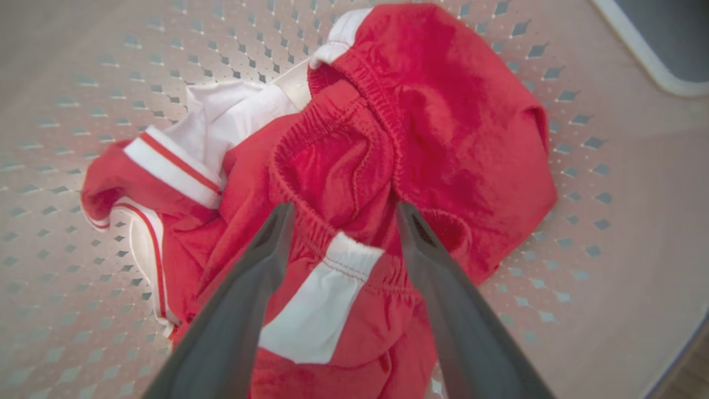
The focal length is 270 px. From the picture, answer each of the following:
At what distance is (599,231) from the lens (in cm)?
11.2

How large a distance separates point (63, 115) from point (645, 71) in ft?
0.808

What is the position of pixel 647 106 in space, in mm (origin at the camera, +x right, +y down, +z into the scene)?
(108, -31, 93)

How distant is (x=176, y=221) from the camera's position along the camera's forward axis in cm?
16.7

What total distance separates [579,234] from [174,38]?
220mm

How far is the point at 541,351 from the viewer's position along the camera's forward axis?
106 millimetres

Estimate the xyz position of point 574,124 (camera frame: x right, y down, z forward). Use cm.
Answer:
(10.1, -3.0, 12.1)

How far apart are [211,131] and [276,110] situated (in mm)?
46

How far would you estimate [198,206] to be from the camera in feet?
0.491

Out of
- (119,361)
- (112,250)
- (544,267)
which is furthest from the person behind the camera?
(112,250)

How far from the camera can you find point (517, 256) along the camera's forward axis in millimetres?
142

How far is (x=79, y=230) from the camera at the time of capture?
16.2 centimetres

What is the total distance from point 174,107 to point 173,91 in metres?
0.012

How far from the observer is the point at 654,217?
9.6cm

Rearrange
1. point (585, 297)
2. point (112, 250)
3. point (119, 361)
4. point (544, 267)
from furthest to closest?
point (112, 250) > point (119, 361) > point (544, 267) > point (585, 297)

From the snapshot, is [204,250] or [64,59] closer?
[64,59]

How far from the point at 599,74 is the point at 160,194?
0.664 feet

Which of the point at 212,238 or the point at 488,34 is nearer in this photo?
the point at 488,34

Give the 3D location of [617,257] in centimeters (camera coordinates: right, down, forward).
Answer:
(10.4, 2.7, 10.3)

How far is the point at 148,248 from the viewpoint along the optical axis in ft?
0.655

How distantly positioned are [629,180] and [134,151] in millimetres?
214

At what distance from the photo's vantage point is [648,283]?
0.296 ft

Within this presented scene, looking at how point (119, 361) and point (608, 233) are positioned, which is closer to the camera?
point (608, 233)
